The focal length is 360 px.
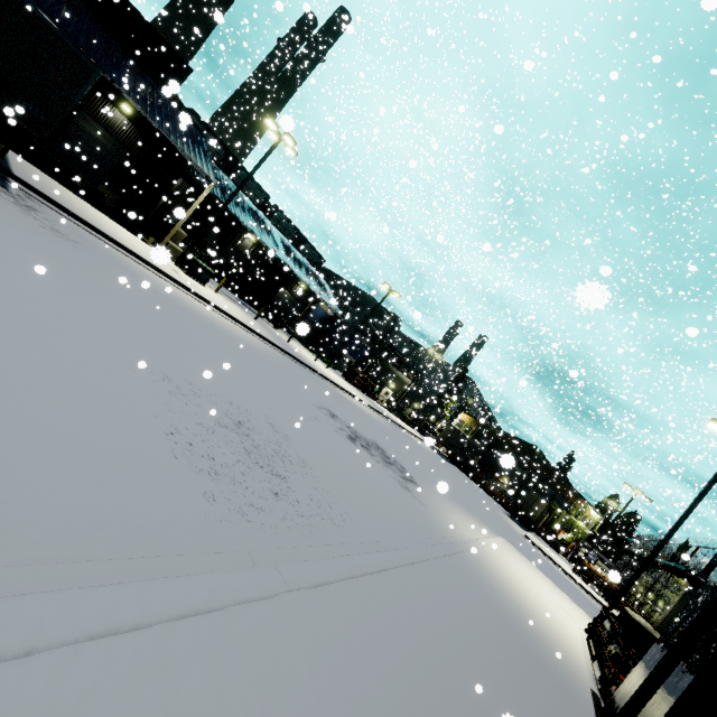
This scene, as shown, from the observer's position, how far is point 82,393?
480 cm

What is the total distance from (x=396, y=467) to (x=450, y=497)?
21.2ft

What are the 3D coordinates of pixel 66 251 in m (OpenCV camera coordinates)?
(-7.85, -2.88, 9.64)

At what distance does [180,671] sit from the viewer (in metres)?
2.46

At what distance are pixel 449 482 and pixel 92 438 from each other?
2759 cm

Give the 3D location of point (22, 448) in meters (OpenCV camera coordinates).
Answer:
(-3.21, 0.86, 3.43)

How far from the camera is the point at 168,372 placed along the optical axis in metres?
7.48

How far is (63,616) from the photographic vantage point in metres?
2.21

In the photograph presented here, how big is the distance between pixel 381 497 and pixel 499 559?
6830 millimetres

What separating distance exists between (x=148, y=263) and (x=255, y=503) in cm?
1422

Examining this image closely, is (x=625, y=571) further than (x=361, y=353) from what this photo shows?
Yes

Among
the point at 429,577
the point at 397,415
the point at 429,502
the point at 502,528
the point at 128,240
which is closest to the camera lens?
the point at 429,577

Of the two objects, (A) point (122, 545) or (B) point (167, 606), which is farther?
(A) point (122, 545)

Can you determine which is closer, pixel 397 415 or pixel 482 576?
pixel 482 576

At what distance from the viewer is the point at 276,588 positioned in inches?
148

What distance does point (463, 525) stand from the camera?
1628 cm

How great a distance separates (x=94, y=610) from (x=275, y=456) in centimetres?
533

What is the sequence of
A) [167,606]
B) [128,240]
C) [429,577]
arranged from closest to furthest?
[167,606]
[429,577]
[128,240]

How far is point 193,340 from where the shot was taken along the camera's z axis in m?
11.0

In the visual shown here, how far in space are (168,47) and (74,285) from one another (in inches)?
966

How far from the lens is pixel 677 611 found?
30.9 m

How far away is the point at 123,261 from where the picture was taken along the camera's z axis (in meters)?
13.5

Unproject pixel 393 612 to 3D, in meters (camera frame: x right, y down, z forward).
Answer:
(0.50, 3.60, 5.09)
